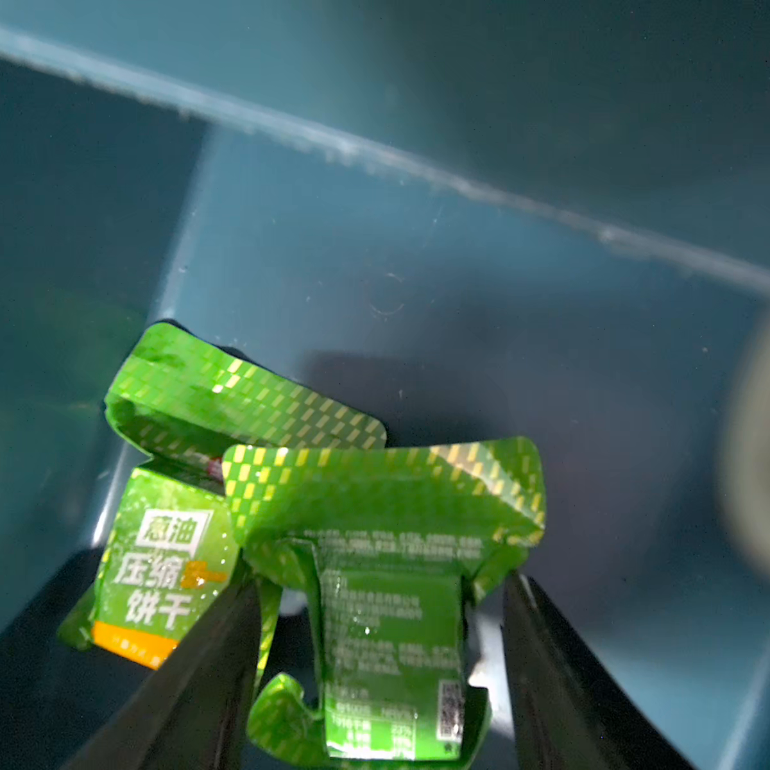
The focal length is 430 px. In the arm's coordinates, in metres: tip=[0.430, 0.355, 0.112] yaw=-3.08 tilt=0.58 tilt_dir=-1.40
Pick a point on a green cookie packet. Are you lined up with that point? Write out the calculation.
Green cookie packet: pixel (188, 399)
Going straight down, the gripper lands at: (377, 619)
Error right in the picture ≈ -0.049 m
Error up in the picture ≈ 0.045 m
Picture right, in the arm's axes = (cos(yaw), sin(yaw)) = (cos(-3.08), sin(-3.08)) = (-0.998, -0.062)
Picture up, in the arm's axes = (-sin(yaw), cos(yaw)) = (0.062, -0.998)
Move = error right · picture right + error up · picture up = -0.049 · (-0.998, -0.062) + 0.045 · (0.062, -0.998) = (0.052, -0.042) m
Goal = tip + move = (0.430, 0.355) + (0.052, -0.042) = (0.482, 0.313) m
Length of the move = √(0.052² + (-0.042)²) = 0.067 m
Lined up (within 0.02 m)? 0.067 ≥ 0.02, so no
